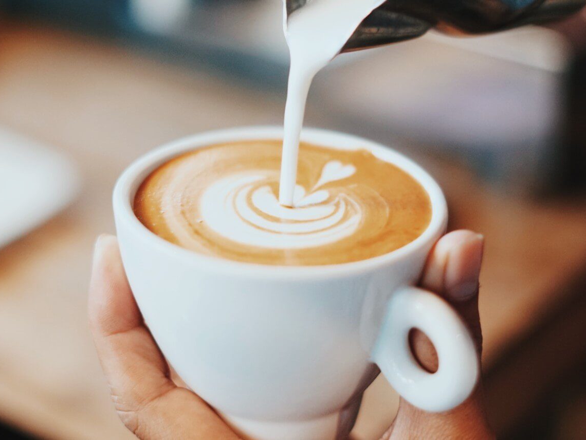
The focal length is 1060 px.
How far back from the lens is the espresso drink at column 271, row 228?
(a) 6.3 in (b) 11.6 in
(b)
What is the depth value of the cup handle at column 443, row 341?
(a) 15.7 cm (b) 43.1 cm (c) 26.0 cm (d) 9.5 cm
(c)
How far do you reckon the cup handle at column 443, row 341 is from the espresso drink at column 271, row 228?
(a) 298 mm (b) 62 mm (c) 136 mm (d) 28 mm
(b)
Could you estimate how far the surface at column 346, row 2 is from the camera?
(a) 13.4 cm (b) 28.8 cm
(b)
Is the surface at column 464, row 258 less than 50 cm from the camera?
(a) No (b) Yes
(b)
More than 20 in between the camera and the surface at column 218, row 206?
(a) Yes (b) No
(b)
